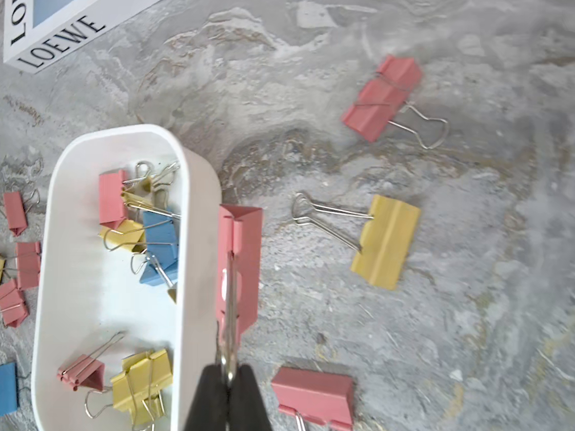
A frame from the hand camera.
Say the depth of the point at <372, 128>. 0.24 metres
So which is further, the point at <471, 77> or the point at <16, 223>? The point at <16, 223>
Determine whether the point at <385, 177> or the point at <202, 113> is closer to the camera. The point at <385, 177>
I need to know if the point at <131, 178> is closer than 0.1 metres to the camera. No
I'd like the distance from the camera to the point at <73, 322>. 0.30 metres
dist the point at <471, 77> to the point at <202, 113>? 0.21 metres
